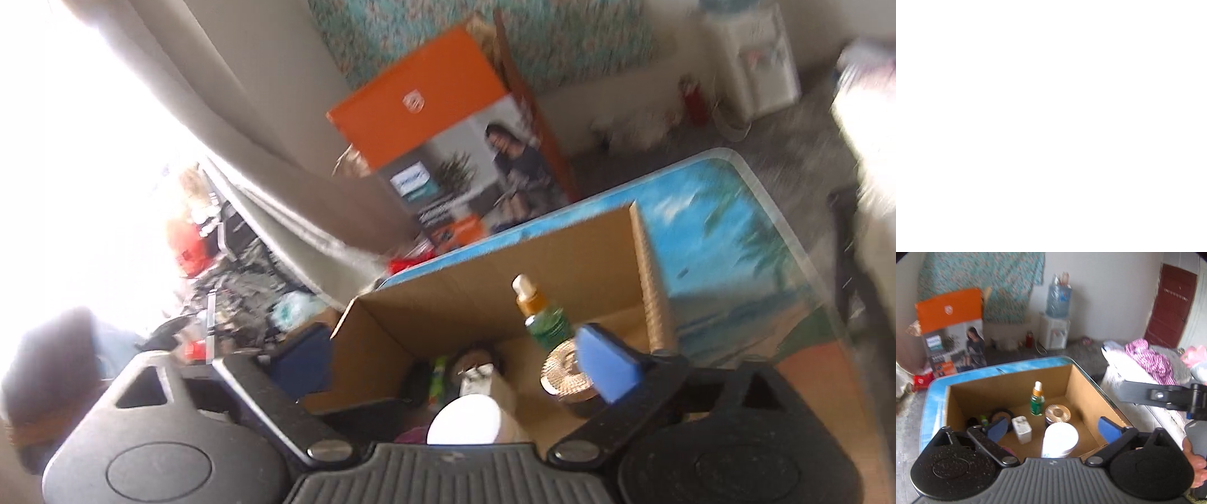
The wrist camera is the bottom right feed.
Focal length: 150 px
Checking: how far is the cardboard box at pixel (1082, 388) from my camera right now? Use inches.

From the lens, the cardboard box at pixel (1082, 388) is about 13.6 in away.

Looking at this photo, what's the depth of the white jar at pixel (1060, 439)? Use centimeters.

The range from the camera to the white jar at pixel (1060, 439) is 21.0 cm.

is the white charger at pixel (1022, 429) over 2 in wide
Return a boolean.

False

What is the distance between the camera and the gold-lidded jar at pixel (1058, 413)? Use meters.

The z-distance from the camera to the gold-lidded jar at pixel (1058, 413) is 0.327 m.

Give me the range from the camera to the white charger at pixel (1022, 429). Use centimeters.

Looking through the camera, the white charger at pixel (1022, 429) is about 27.9 cm away.

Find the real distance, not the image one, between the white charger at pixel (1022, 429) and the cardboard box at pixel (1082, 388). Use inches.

The actual distance between the white charger at pixel (1022, 429) and the cardboard box at pixel (1082, 388) is close to 6.8 in.

